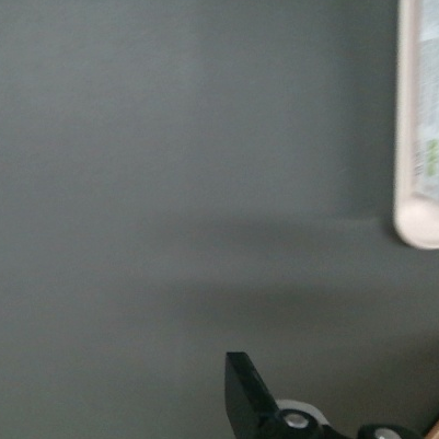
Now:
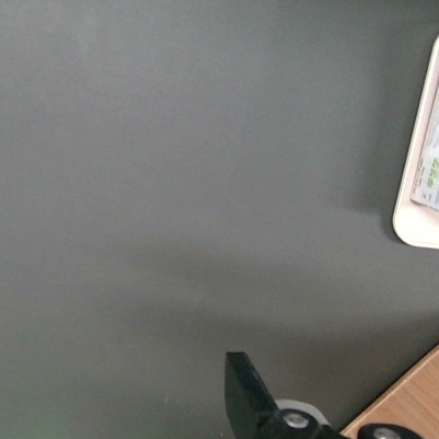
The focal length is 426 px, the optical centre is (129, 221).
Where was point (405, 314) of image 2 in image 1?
[436, 331]
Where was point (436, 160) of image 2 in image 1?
[433, 141]
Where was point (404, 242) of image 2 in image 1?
[414, 246]
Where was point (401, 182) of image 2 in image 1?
[395, 173]
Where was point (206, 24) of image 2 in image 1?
[117, 35]
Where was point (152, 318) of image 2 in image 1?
[132, 378]
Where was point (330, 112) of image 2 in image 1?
[287, 106]
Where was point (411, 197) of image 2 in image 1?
[412, 190]
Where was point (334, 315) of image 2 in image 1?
[346, 345]
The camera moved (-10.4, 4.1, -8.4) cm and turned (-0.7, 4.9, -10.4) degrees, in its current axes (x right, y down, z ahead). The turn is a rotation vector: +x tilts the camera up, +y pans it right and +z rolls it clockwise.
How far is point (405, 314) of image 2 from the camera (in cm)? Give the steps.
In image 1: (436, 331)
Lens distortion: small
Corrected for the turn = (436, 331) rotated by (0.7, -4.9, 10.4) degrees = (360, 367)
Parallax in y = 367 - 314 = 53 px
Pixels from centre = 367 - 221 = 146 px
Depth = (focal length · move down - pixels from centre · move ahead) / parallax = (426 · 4.1 - 146 · (-8.4)) / 53 = (1746.6 - (-1226.4)) / 53 = 2973 / 53 = 56.1 cm
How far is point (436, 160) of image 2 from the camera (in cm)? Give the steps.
In image 1: (433, 141)
Lens distortion: small
Corrected for the turn = (433, 141) rotated by (0.7, -4.9, 10.4) degrees = (391, 190)
Parallax in x = 391 - 436 = -45 px
Pixels from centre = 391 - 129 = 262 px
Depth = (focal length · move right - pixels from centre · move ahead) / parallax = (426 · (-10.4) - 262 · (-8.4)) / (-45) = (-4430.4 - (-2200.8)) / (-45) = -2229.6 / (-45) = 49.5 cm
